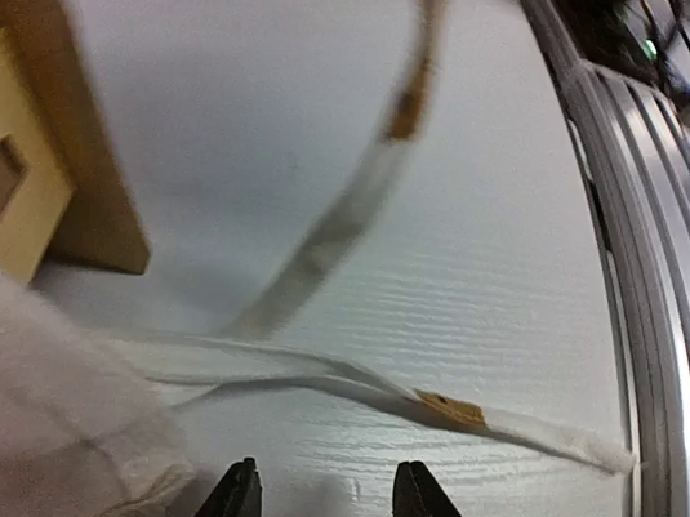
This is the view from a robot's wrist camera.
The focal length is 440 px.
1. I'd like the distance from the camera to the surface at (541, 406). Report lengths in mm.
146 millimeters.
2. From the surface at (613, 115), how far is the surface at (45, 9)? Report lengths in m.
About 0.284 meters, straight-line.
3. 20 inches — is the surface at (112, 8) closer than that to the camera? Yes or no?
Yes.
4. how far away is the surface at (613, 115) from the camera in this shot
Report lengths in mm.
230 millimeters from the camera.
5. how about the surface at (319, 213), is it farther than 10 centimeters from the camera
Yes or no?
Yes.
